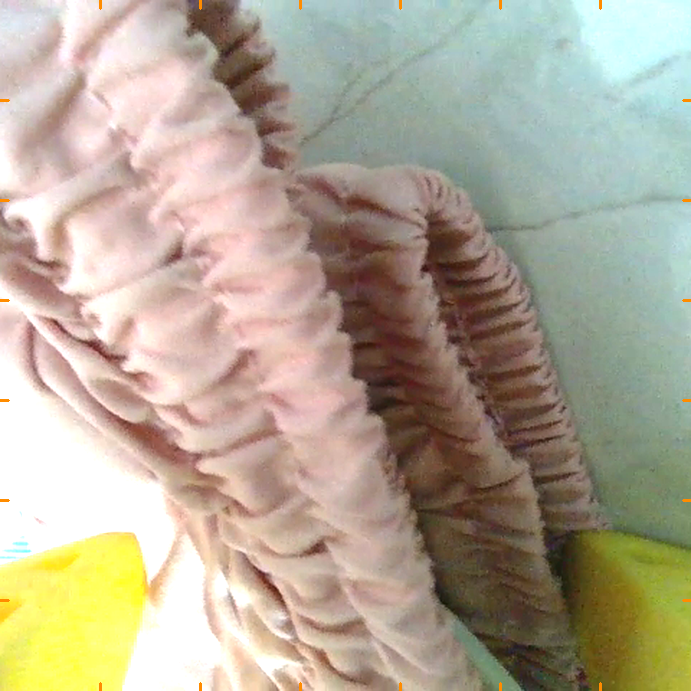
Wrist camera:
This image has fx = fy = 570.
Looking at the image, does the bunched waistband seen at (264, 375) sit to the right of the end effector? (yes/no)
no

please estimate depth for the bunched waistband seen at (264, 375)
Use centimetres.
about 7 centimeters

